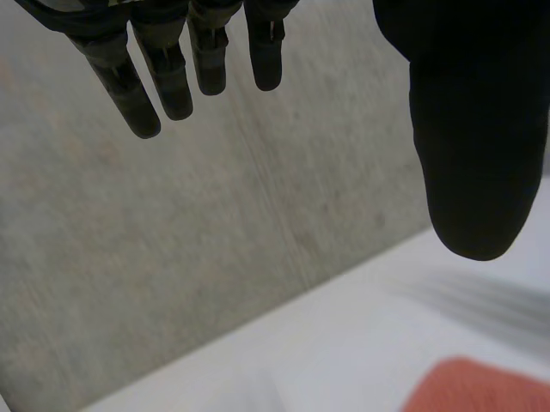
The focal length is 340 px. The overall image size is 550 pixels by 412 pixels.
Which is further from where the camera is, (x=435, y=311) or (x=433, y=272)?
(x=433, y=272)

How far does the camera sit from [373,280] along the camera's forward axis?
0.653 metres

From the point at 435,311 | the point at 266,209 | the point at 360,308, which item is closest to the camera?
the point at 435,311

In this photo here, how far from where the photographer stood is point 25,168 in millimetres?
563

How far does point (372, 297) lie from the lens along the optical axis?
0.594 m

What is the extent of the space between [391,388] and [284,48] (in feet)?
2.030

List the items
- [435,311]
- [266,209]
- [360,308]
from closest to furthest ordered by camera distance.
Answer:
[435,311] < [360,308] < [266,209]

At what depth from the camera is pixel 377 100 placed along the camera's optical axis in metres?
0.744

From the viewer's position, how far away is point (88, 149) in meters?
0.588

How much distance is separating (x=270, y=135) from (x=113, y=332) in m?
0.478

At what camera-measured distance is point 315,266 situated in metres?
0.724

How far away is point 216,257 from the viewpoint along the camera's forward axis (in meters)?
0.662

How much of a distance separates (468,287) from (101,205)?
0.627m

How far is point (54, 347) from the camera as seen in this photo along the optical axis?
591mm

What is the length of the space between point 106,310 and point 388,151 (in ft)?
2.164

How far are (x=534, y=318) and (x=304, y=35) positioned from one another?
62.0 cm

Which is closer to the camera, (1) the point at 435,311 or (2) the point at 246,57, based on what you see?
(1) the point at 435,311

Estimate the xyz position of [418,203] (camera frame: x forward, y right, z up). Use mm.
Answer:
(788, 333, 12)

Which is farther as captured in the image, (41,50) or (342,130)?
(342,130)

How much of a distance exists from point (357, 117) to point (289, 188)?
220mm

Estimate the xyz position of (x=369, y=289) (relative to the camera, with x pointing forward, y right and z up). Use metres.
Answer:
(0.625, 0.173, -0.150)

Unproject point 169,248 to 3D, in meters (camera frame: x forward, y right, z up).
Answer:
(0.637, -0.200, -0.075)

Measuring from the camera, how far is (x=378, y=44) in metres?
0.737
